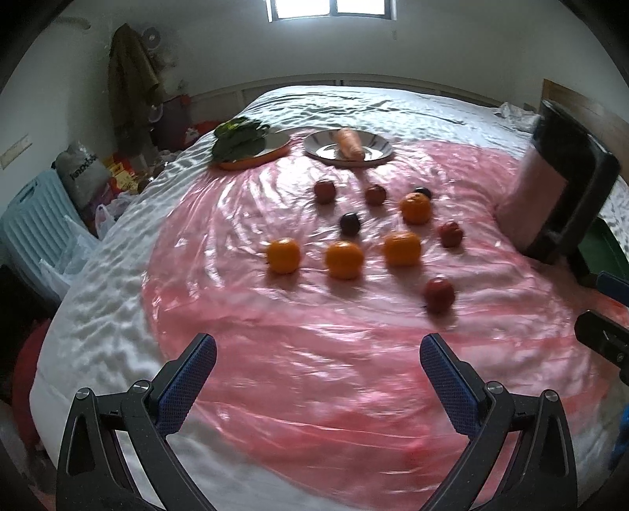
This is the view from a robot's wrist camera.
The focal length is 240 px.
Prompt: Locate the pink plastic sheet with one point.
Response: (315,353)

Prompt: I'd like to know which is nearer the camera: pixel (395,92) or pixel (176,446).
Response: Looks like pixel (176,446).

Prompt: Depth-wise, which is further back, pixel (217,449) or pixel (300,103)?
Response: I think pixel (300,103).

